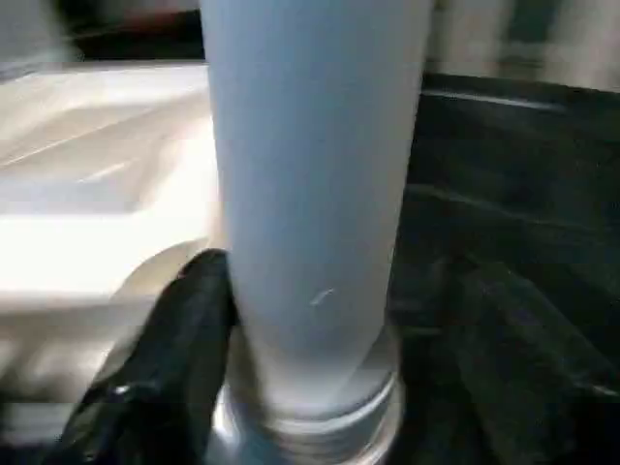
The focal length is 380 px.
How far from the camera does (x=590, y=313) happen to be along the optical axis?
0.210 m

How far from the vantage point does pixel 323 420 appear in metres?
0.091

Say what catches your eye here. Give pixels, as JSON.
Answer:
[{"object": "near-corner leg", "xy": [310, 193]}]
